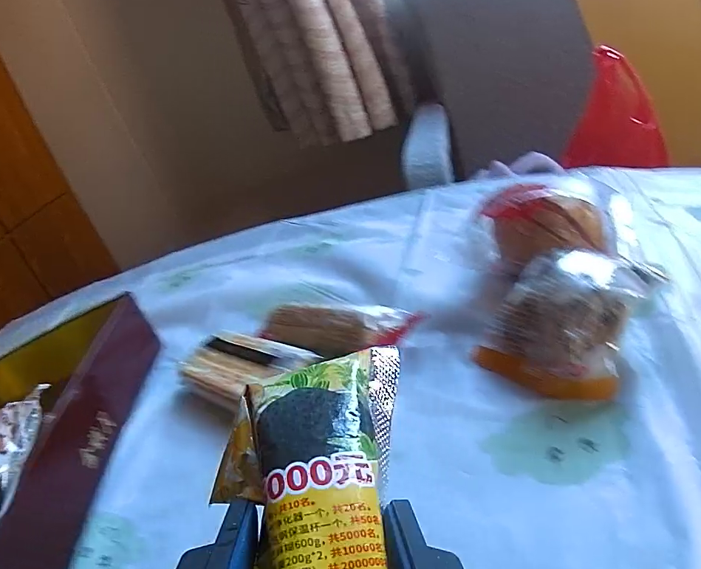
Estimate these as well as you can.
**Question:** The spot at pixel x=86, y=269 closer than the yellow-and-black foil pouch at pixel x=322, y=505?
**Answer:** No.

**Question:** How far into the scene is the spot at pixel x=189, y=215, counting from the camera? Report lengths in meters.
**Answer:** 1.640

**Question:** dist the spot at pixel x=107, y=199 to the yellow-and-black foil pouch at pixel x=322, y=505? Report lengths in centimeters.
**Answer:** 192.1

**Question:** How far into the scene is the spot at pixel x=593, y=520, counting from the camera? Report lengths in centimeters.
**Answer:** 12.8

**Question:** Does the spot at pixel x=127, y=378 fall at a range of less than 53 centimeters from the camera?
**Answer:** Yes.

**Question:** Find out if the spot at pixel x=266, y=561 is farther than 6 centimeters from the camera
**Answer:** Yes.

